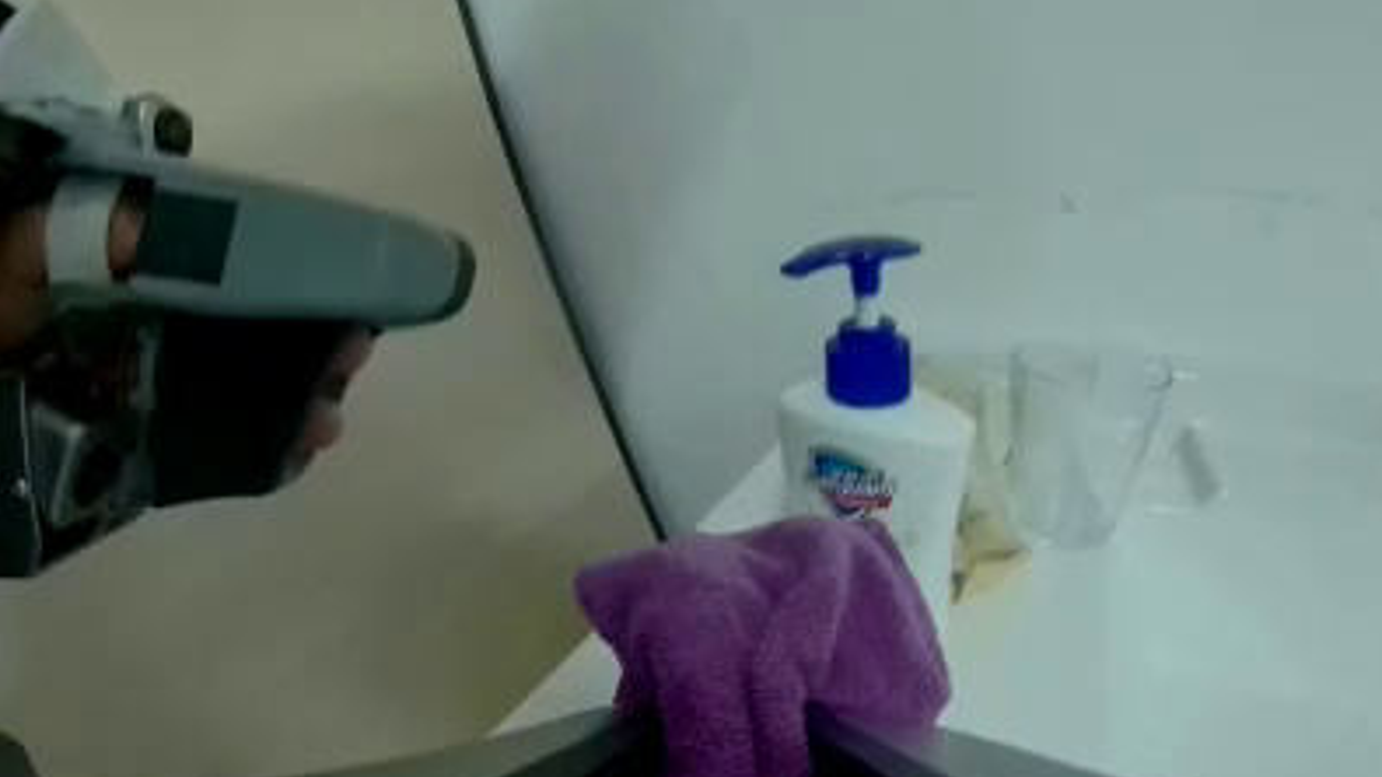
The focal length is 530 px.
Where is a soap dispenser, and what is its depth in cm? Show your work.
Position in the image: (872, 449)
Edges: (781, 435), (970, 435)
Span in pixels = 970 - 781 = 189 px
Actual span ≈ 6.6 cm
Depth = focal length × actual span / span in pixels = 530 × 6.6 / 189 = 18.5 cm
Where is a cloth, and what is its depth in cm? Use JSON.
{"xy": [732, 631], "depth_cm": 10.3}
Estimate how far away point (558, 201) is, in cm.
54.5
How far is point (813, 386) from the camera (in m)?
0.20
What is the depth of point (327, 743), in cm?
39.3
